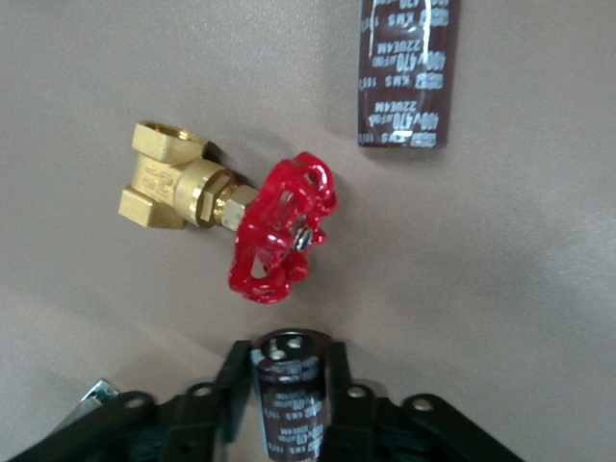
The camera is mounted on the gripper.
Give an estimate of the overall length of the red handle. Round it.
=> Best guess, 5cm.
